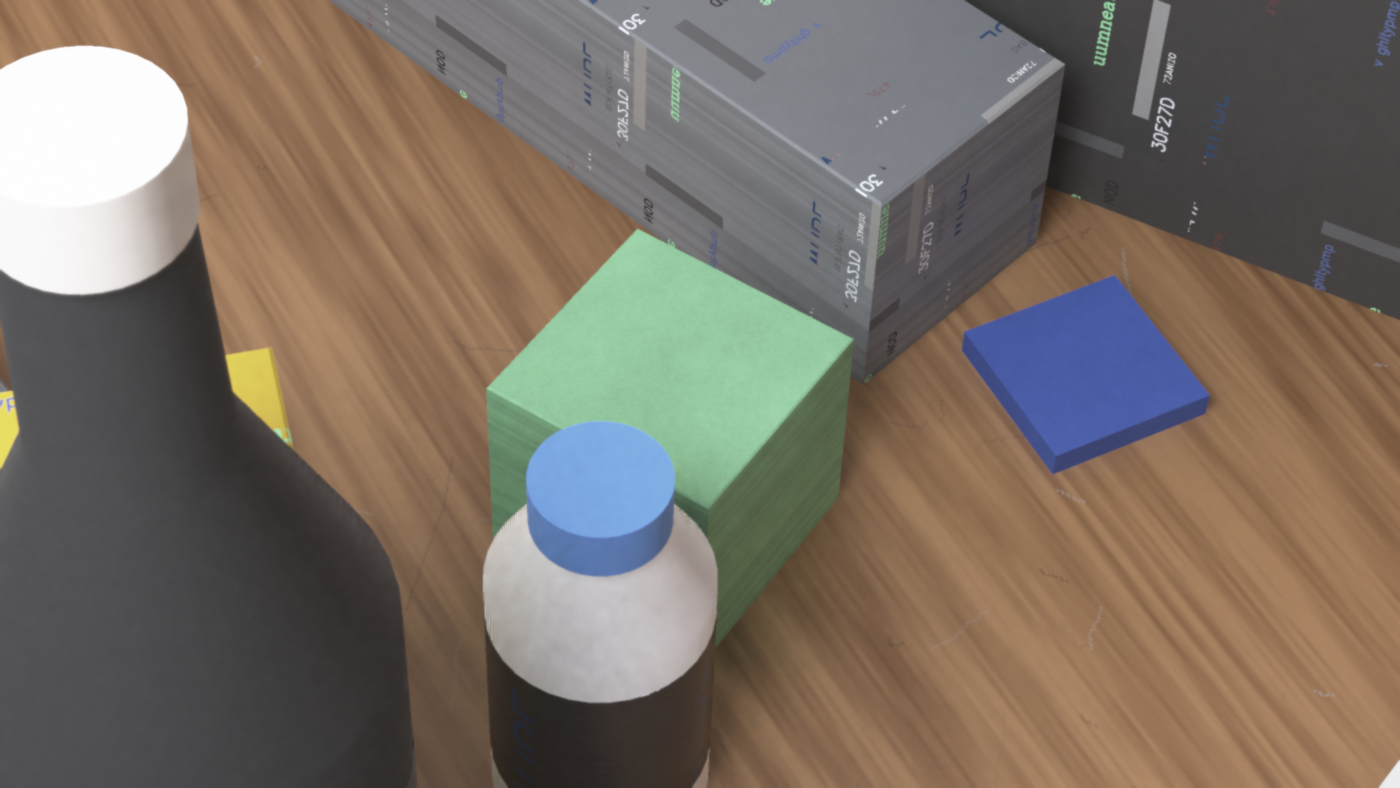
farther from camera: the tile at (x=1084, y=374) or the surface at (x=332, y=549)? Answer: tile at (x=1084, y=374)
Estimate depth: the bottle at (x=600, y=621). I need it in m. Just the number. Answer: 0.618
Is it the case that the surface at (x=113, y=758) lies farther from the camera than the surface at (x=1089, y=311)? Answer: no
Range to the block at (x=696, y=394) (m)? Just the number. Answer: 0.689
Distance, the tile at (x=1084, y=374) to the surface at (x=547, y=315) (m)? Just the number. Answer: 0.139
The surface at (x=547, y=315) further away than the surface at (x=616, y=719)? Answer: yes
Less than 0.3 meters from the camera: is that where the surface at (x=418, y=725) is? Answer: no
